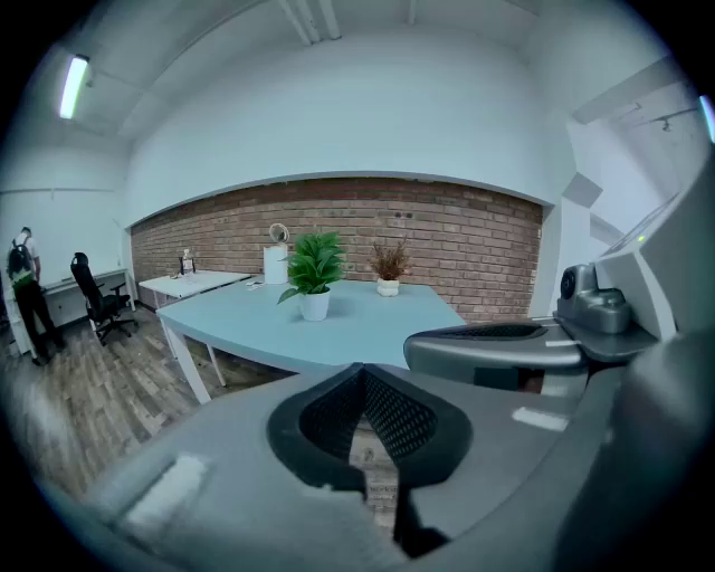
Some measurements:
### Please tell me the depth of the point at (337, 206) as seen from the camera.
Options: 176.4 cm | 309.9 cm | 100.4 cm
100.4 cm

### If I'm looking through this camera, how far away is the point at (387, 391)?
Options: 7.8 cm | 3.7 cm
7.8 cm

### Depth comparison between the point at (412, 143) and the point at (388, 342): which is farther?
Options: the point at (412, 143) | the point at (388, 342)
the point at (412, 143)

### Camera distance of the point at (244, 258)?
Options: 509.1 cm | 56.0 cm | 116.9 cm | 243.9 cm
116.9 cm

